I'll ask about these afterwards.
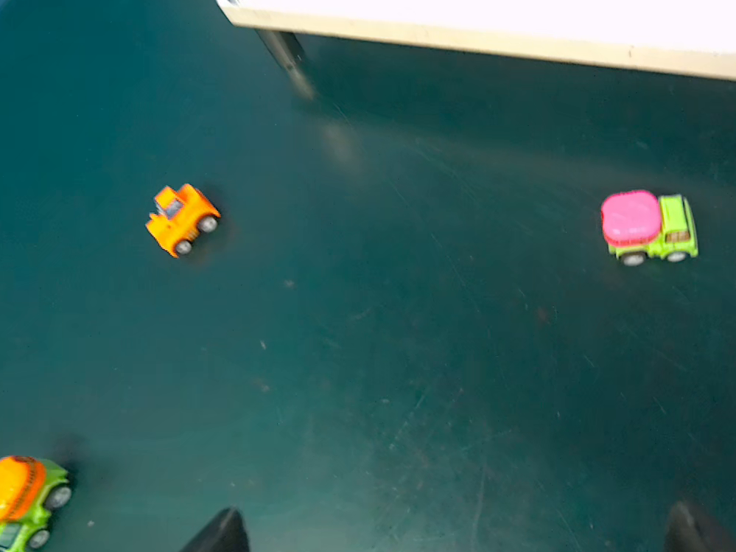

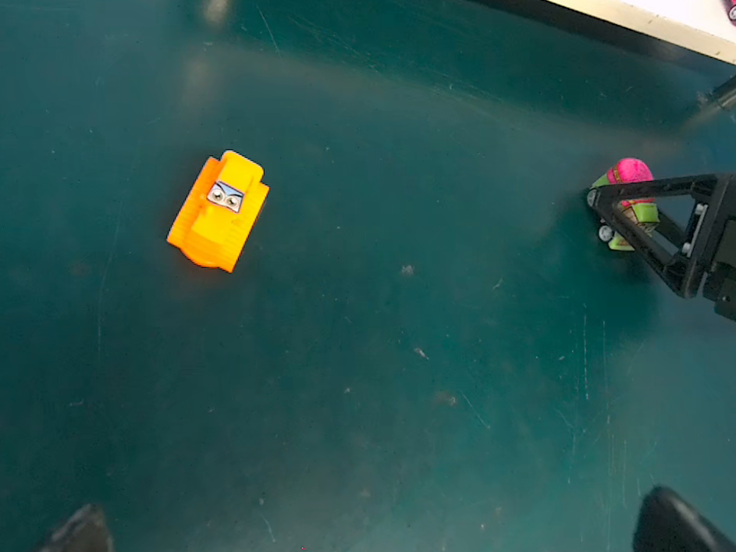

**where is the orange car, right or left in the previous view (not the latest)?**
Left

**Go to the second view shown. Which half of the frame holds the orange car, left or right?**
Left

